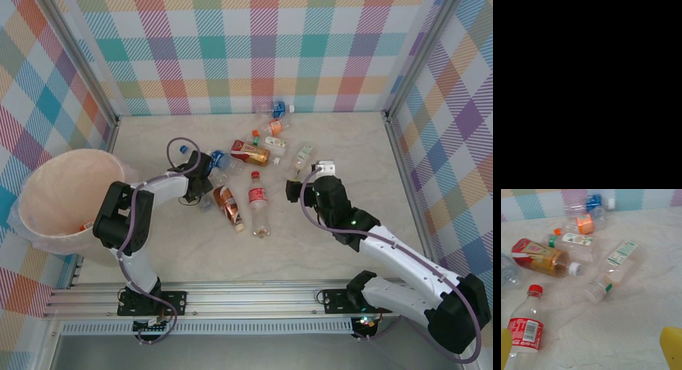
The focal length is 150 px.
What direction, left or right, puts the gripper in line with the red-labelled cola bottle at column 525, row 330?
Left, judging by the image.
How far does the hand have to reach forward to get level with the red-labelled cola bottle at column 525, row 330?
Still 4.6 in.
